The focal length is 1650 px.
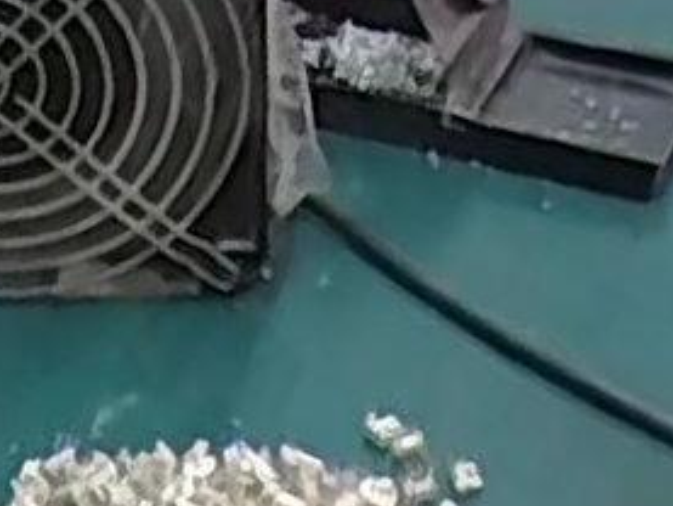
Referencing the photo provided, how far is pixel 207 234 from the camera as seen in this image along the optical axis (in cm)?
45.2

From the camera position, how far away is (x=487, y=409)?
43.0 cm

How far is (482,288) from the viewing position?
0.471m

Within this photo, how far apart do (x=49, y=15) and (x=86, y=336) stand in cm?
9.2

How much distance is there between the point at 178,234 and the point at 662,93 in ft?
0.615

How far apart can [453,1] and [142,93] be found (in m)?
0.133

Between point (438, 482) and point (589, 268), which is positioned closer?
point (438, 482)

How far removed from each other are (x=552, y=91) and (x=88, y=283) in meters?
0.178

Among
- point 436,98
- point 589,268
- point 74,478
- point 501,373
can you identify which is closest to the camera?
point 74,478

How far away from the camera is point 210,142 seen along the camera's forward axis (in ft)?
1.426

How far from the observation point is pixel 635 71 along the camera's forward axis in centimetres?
55.6

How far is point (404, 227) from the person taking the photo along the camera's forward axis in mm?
494

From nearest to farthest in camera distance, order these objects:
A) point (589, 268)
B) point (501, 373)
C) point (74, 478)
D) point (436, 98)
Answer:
point (74, 478)
point (501, 373)
point (589, 268)
point (436, 98)

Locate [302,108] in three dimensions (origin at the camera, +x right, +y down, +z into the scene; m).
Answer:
(-0.009, -0.039, 0.446)

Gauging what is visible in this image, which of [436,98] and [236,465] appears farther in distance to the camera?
[436,98]

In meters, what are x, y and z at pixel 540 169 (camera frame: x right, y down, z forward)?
(0.063, -0.026, 0.513)

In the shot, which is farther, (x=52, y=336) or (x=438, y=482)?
(x=52, y=336)

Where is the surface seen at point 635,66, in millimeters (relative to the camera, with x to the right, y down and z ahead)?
(101, -63, 558)

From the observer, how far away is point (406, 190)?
51.4 centimetres

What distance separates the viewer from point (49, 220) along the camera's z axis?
0.445 meters

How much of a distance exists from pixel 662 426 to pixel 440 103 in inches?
5.77

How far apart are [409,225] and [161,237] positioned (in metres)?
0.083

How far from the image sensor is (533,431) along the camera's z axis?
0.427 meters
